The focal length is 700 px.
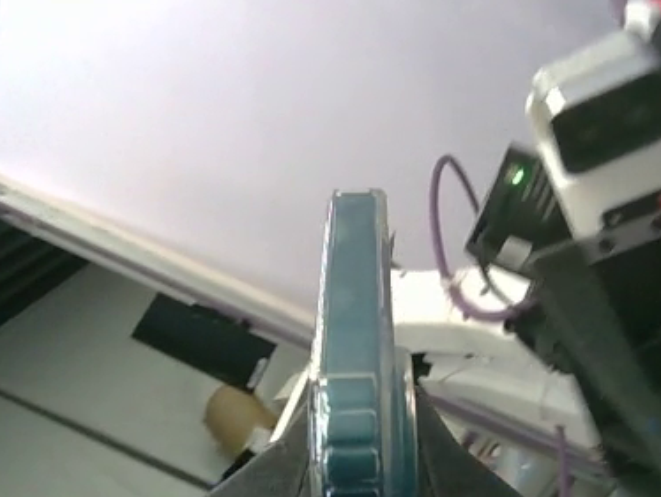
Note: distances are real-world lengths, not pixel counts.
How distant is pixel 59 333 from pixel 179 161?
317.3cm

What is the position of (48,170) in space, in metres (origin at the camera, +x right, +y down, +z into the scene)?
(-0.378, -0.103, 0.969)

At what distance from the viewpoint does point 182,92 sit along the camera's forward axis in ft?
2.857

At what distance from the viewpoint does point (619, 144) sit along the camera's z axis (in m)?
0.249

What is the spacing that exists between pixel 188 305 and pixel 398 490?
968 mm

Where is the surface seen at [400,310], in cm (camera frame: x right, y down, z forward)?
(5.2, 4.6, 50.6)

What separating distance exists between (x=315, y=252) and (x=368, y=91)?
0.218m

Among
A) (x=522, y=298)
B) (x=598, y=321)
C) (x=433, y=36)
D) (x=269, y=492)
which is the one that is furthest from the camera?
(x=433, y=36)

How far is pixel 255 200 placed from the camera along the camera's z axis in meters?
0.900

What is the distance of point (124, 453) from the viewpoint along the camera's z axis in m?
3.347

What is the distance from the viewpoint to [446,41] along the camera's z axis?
0.762 metres

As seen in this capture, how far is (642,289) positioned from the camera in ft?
0.780

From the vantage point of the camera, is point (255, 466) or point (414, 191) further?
point (414, 191)

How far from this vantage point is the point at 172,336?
104.9 cm

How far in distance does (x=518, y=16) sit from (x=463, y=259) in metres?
0.280

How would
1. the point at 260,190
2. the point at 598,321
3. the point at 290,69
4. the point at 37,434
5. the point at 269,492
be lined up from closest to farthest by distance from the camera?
the point at 269,492
the point at 598,321
the point at 290,69
the point at 260,190
the point at 37,434

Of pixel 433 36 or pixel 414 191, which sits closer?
pixel 433 36

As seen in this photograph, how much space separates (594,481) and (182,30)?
775 mm

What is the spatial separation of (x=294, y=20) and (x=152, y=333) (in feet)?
1.685

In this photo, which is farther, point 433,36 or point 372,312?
point 433,36

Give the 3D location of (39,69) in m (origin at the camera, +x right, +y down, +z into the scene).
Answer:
(-0.364, -0.222, 0.913)

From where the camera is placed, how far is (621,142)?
9.78 inches

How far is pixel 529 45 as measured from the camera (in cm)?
73.9
